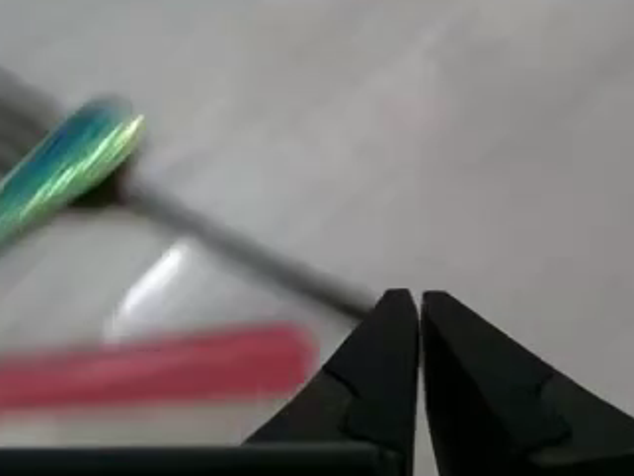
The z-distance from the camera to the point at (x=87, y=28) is 22 centimeters.
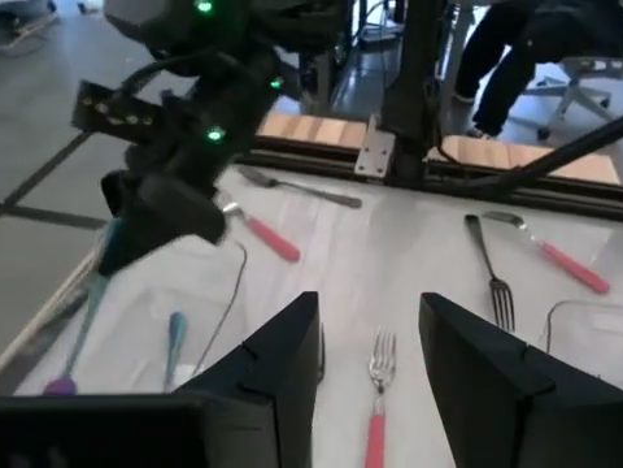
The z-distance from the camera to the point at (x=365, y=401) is 46 centimeters.
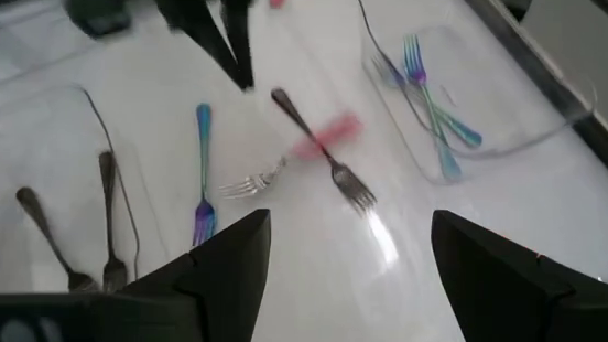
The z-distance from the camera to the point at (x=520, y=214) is 39 centimeters.
